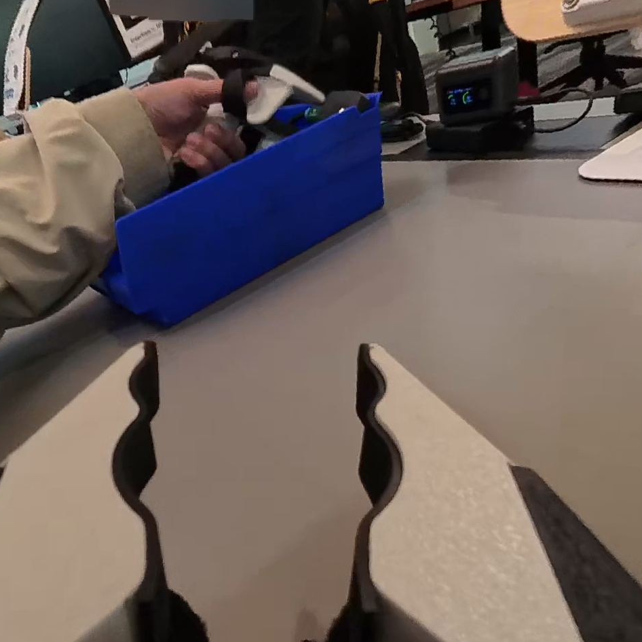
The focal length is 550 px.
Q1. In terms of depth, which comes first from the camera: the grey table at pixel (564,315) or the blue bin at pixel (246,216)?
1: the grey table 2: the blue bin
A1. 1

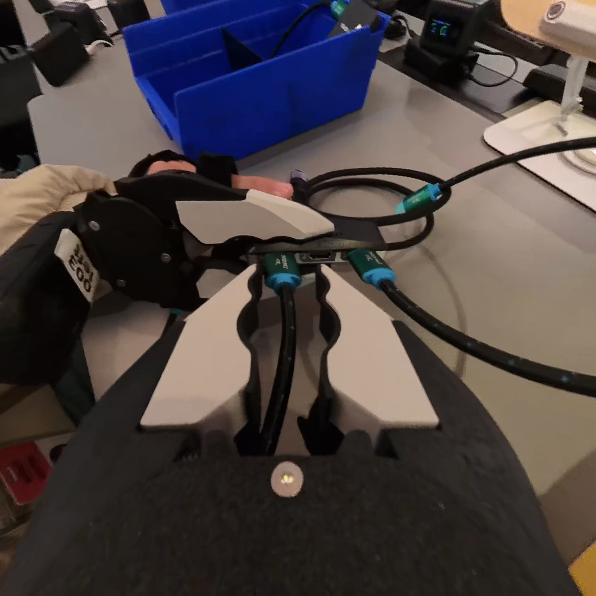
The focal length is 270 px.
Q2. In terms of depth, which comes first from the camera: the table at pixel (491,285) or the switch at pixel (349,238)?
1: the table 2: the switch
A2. 2

